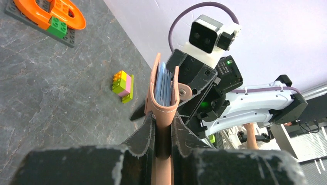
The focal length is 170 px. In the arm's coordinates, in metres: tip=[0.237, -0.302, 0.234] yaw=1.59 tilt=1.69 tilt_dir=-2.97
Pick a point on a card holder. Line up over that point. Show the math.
Card holder: at (162, 110)
Going straight down, the gripper lands at: (39, 179)
Offset right in the picture ≈ -0.028 m, after correcting for the viewing angle (in raw pixels, the point is right of the landing spot)
Offset up in the picture ≈ -0.030 m, after correcting for the viewing angle (in raw pixels, the point is above the landing spot)
Picture right, in the arm's axes = (cos(yaw), sin(yaw)) = (cos(1.59), sin(1.59)) = (-0.019, 1.000)
Picture up, in the arm's axes = (-sin(yaw), cos(yaw)) = (-1.000, -0.019)
Move = offset right × picture right + offset up × picture up = -0.028 × (-0.019, 1.000) + (-0.030) × (-1.000, -0.019) = (0.031, -0.027) m
New position = tip + move = (0.237, -0.302) + (0.031, -0.027) = (0.268, -0.329) m
Distance to move = √(0.031² + (-0.027)²) = 0.041 m
Lined up to begin with (within 0.02 m)? 0.041 ≥ 0.02, so no
